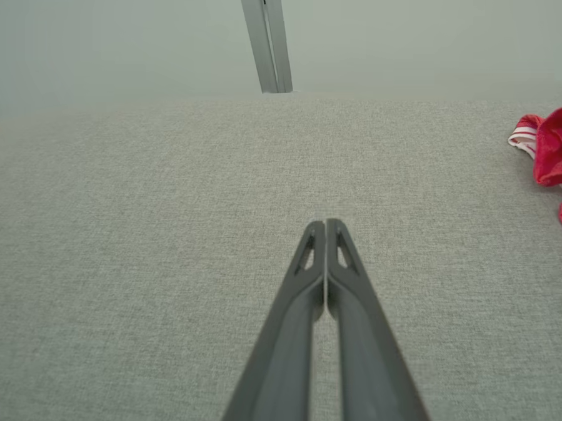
1. How far does the camera sit from the surface at <145, 80>? Tell me briefly.
75.8 centimetres, roughly.
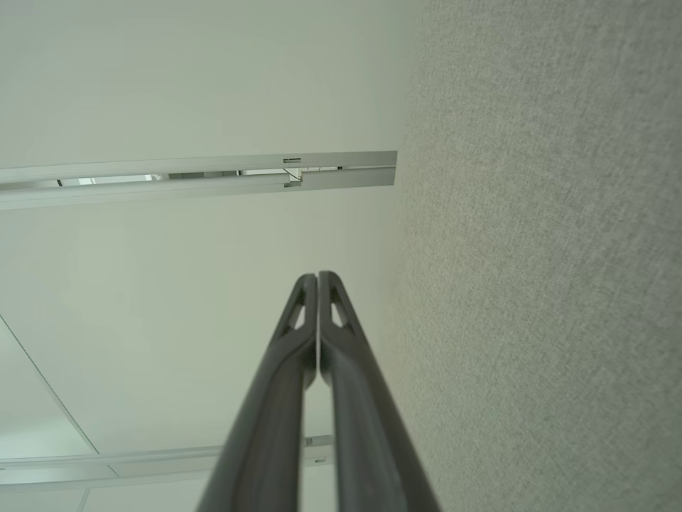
2. How far does the camera sit from the surface at <578, 111>? Tell me briefly.
15.8 centimetres, roughly.
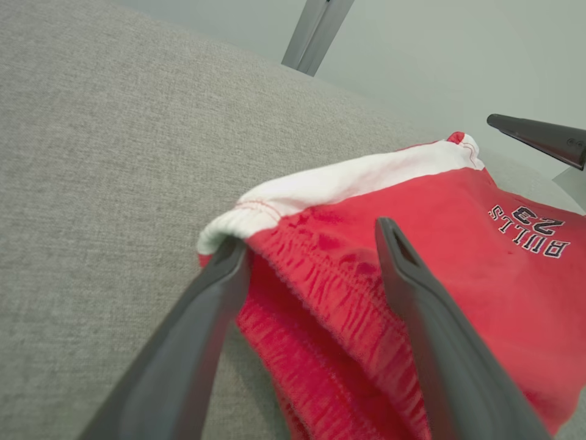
3. How far does the camera sit from the surface at <237, 129>? Tell me briefly.
18.4 centimetres, roughly.
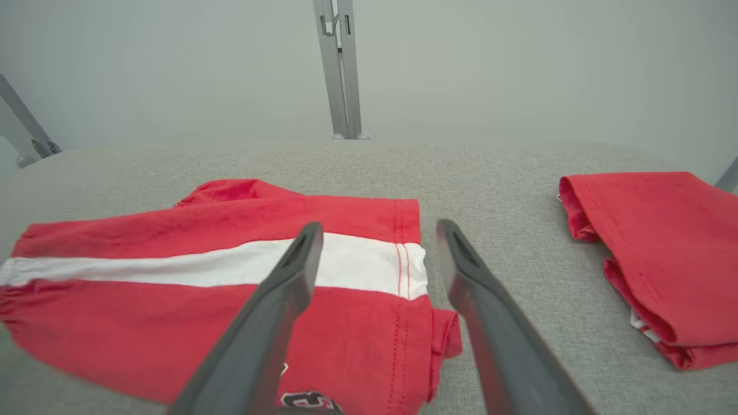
4. How far does the camera sit from the surface at <64, 174>? Tell me briefly.
40.4 centimetres, roughly.
